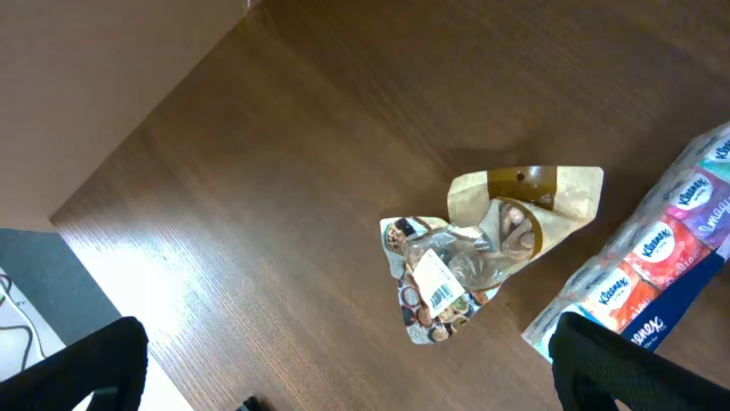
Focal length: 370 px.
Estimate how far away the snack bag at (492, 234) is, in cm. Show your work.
True size ≈ 20.5 cm
Endpoints: (398, 288), (602, 173)
Size in pixels = √((602 − 398)² + (288 − 173)²) = 234 px
Distance from the camera = focal length × true size / size in pixels = 370 × 20.5 / 234 = 32.4 cm
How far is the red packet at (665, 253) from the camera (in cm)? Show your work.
True size ≈ 5.4 cm
Endpoints: (643, 276), (689, 231)
Size in pixels = √((689 − 643)² + (276 − 231)²) = 64 px
Distance from the camera = focal length × true size / size in pixels = 370 × 5.4 / 64 = 31.2 cm
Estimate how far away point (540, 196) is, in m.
0.361
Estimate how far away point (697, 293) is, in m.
0.305
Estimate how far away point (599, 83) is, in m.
0.406
